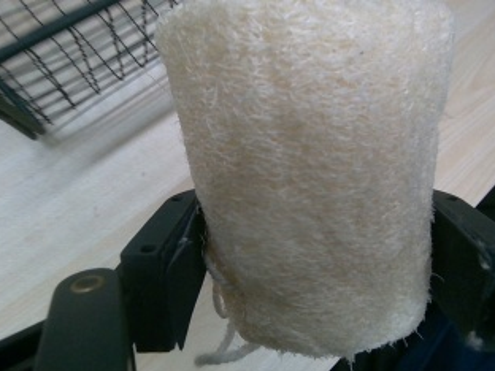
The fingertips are 9.1 cm off the work surface.
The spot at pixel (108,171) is 0.0 cm above the work surface.
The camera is 19.4 cm above the work surface.
